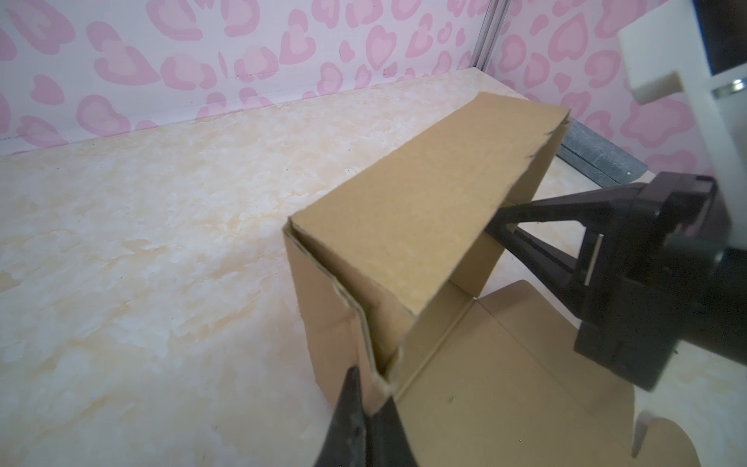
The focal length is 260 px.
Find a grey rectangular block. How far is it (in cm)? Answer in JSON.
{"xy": [598, 158], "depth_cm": 39.6}
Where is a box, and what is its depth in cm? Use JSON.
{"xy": [404, 226], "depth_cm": 8.3}
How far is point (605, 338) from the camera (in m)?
0.115
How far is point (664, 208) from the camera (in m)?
0.114
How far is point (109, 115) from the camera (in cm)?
40.2
